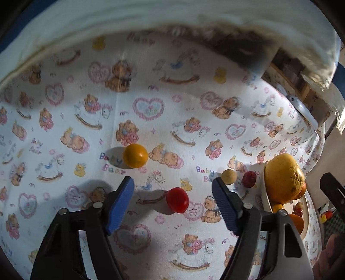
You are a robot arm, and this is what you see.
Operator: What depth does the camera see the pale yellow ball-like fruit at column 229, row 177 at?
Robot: about 0.169 meters
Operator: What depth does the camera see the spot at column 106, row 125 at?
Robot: about 0.154 meters
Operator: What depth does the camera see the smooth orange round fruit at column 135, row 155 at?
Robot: about 0.143 meters
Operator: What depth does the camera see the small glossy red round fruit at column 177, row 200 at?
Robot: about 0.125 meters
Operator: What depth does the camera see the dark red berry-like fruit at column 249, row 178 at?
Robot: about 0.178 meters
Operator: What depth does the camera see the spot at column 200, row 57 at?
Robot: about 0.111 meters
